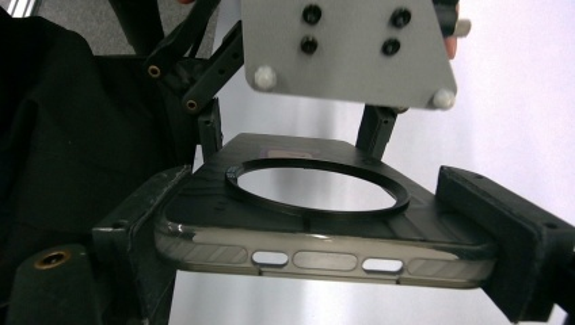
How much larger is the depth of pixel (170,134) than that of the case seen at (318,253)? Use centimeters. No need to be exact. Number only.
28

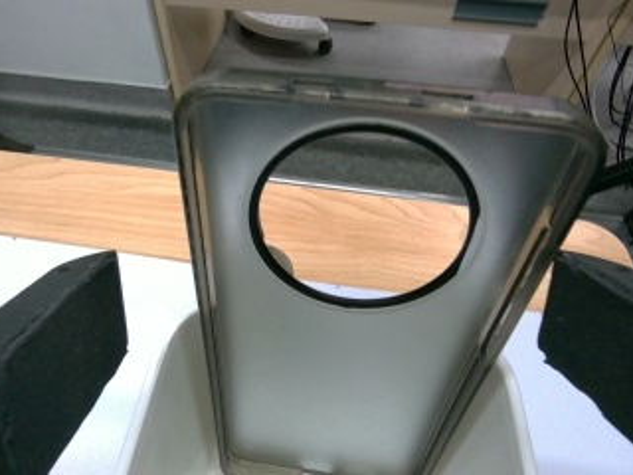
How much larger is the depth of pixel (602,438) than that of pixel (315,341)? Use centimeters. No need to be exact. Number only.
8

